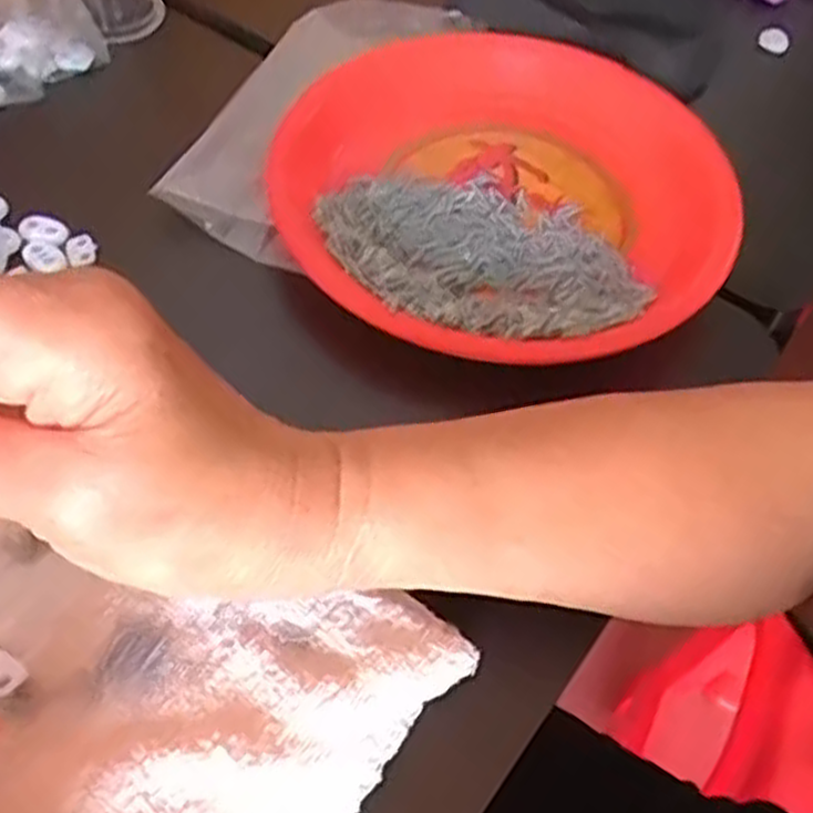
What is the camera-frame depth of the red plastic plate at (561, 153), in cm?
43.0
